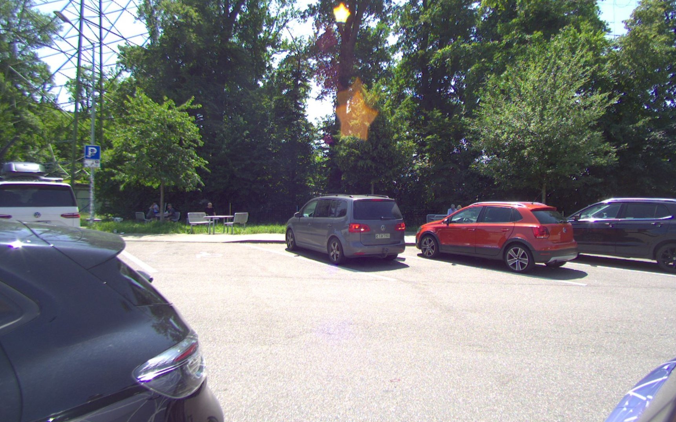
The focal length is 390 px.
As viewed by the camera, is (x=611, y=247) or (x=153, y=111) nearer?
(x=611, y=247)

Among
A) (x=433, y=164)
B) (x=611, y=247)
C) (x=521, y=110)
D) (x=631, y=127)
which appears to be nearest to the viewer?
(x=611, y=247)

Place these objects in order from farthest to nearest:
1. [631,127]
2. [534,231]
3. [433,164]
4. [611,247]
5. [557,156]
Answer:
[433,164] > [631,127] > [557,156] > [611,247] > [534,231]

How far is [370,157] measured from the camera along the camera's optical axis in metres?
18.2

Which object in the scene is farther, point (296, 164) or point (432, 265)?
point (296, 164)

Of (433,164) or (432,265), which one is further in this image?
(433,164)

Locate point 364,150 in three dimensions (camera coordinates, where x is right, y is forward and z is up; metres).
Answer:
(1.20, 17.88, 2.68)

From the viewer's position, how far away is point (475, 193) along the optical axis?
2344 centimetres

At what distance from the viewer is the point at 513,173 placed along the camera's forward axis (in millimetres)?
19360

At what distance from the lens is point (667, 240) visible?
8.94m

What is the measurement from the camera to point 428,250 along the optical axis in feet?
34.6

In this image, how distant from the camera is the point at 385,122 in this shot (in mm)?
18409

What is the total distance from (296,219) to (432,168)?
15.4 metres

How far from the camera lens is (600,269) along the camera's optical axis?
884 cm

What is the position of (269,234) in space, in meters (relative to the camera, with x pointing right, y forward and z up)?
(-2.63, 15.00, -0.87)

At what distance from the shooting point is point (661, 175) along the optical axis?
817 inches

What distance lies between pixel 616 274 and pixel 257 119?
85.2 feet

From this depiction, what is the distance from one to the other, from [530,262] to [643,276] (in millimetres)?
2135

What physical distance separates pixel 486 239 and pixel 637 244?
3453mm

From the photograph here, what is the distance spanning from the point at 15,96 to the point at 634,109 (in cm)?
5887

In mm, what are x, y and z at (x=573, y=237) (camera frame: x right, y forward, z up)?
(5101, 8600, -540)

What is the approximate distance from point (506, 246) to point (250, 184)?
873 inches

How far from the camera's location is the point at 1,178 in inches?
358
